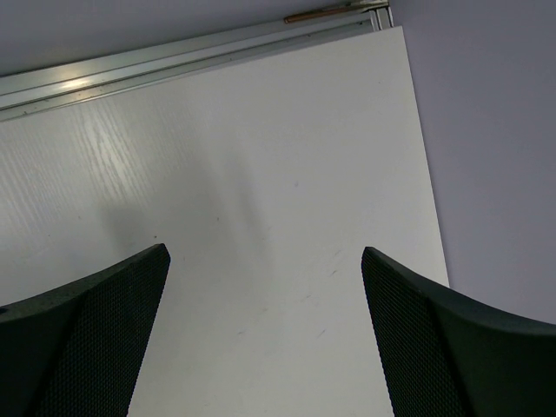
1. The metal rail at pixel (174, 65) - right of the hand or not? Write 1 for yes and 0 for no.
0
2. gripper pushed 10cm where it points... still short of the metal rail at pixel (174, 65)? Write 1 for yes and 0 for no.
1
